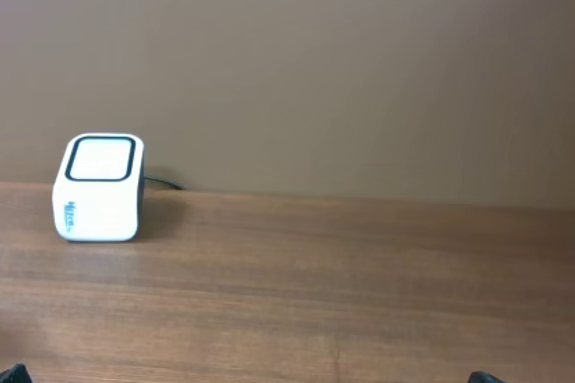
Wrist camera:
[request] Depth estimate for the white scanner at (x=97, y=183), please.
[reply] About 0.480m.
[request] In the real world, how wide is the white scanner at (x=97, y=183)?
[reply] About 0.094m.
